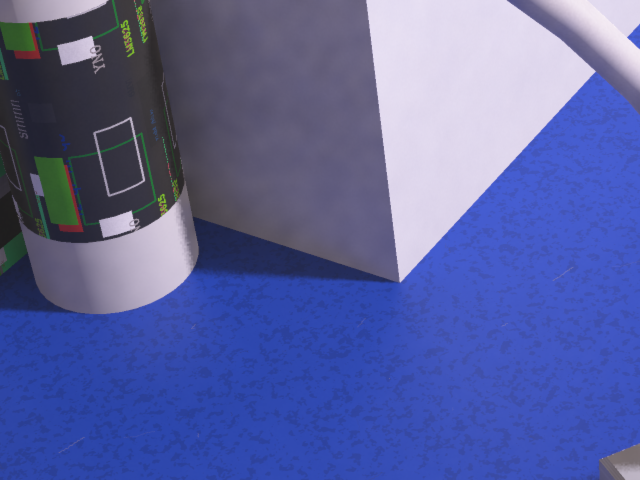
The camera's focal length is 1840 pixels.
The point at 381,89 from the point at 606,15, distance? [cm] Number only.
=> 21.0
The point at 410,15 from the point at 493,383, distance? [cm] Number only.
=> 15.4
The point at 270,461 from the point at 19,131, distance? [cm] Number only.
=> 17.3
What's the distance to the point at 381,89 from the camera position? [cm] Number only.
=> 75.1
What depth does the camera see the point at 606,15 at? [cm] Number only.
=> 91.8
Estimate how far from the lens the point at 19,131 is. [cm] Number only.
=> 76.4
